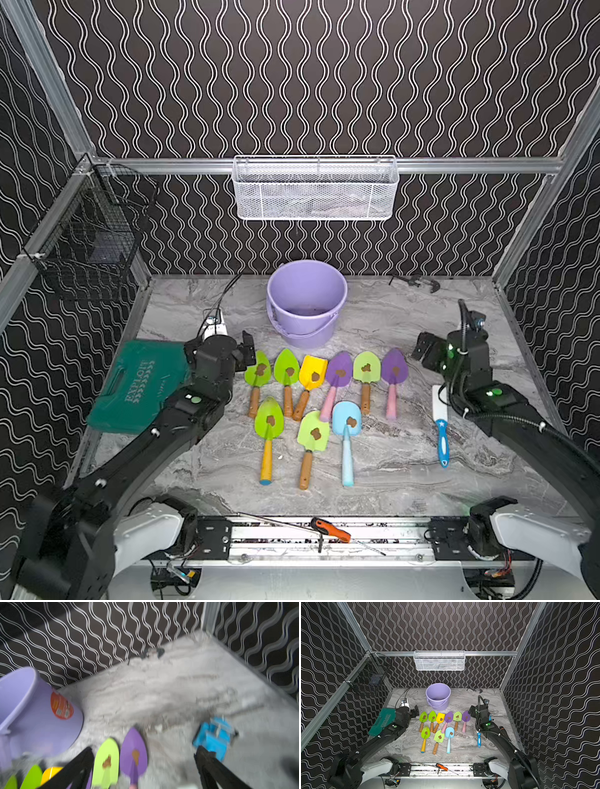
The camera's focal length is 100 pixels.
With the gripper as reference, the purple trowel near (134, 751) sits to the left.
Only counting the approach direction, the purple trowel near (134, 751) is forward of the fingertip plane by 0.110 meters.
